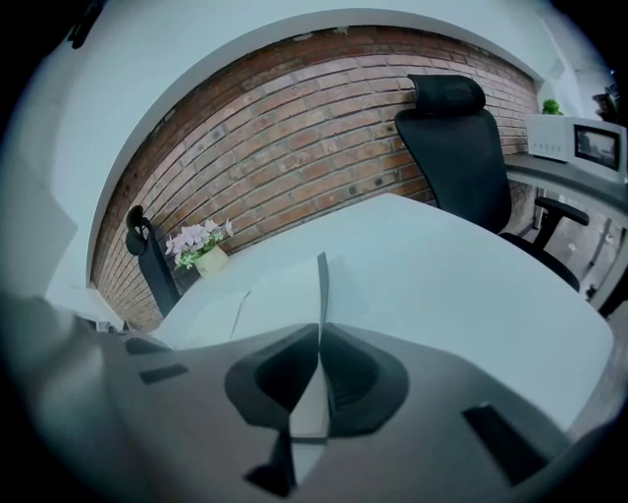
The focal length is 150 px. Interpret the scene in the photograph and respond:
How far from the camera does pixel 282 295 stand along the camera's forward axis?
217mm

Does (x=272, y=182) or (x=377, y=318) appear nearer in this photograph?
(x=377, y=318)

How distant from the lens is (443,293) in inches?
4.89

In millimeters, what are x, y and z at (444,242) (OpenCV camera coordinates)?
(186, -11, 182)

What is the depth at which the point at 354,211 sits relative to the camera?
1.466 feet

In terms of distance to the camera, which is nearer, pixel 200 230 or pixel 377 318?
pixel 377 318

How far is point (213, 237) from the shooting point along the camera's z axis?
16.95 inches

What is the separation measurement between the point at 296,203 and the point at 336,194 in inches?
6.14

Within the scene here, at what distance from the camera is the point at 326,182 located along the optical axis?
52.5 centimetres

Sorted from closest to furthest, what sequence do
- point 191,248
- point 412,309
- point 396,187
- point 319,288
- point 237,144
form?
point 412,309 < point 319,288 < point 191,248 < point 237,144 < point 396,187

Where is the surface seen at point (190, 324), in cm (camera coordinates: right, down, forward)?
(-28.1, 16.4, 24.2)

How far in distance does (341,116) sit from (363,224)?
420 millimetres

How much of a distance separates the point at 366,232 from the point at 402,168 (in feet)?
1.387

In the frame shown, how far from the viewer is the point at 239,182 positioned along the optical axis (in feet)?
1.648

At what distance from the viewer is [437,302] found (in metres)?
0.120

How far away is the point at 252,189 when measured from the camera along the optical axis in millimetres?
519

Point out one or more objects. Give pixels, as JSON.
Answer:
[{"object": "black office chair", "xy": [461, 146]}]

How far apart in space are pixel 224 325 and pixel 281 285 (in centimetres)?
11.9
